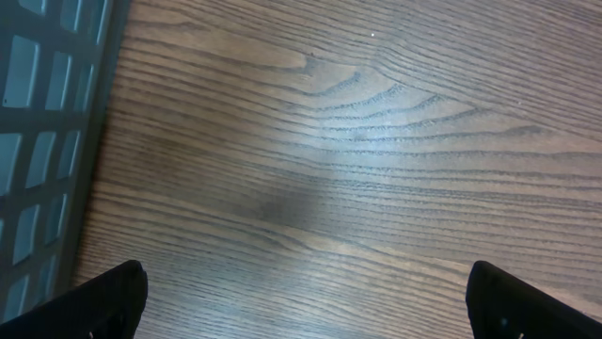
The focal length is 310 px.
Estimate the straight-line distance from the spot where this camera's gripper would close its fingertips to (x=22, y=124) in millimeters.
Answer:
126

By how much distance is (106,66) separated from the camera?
0.193m

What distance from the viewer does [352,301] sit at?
0.238m

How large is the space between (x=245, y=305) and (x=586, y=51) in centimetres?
31.9

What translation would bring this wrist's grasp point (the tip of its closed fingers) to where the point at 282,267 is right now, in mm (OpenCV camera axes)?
(-14, 40, 136)

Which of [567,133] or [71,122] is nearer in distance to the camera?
[71,122]

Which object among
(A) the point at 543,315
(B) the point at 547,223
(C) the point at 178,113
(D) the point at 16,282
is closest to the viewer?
(A) the point at 543,315

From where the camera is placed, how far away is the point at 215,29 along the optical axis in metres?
0.208

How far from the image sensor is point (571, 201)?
0.786ft

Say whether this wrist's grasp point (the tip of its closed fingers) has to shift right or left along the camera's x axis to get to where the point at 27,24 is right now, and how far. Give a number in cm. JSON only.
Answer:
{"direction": "left", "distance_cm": 10.0}

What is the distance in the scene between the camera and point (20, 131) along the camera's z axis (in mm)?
121

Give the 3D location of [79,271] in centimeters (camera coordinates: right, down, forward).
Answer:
(-16.3, 7.4, 22.1)

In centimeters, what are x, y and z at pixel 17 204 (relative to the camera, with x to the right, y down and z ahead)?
(-12.3, 1.5, 13.1)

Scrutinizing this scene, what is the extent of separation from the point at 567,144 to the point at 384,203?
15.1 centimetres

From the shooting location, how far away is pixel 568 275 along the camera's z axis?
0.247m

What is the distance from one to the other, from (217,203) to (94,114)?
3.75 inches

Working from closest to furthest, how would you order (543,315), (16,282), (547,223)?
(543,315), (16,282), (547,223)

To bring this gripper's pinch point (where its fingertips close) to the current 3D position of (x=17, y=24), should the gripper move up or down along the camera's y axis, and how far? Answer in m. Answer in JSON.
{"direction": "up", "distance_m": 0.085}

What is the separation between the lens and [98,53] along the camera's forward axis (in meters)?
0.166

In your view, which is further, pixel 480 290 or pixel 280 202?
pixel 280 202

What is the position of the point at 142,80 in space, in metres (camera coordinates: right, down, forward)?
(-0.110, -0.062, 0.209)

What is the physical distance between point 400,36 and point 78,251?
27.9 centimetres

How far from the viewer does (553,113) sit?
23.0cm

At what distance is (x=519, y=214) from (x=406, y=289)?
107mm

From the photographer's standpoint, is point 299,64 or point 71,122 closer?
point 71,122

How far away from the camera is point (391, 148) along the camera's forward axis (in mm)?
225

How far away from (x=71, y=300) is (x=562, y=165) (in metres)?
0.307
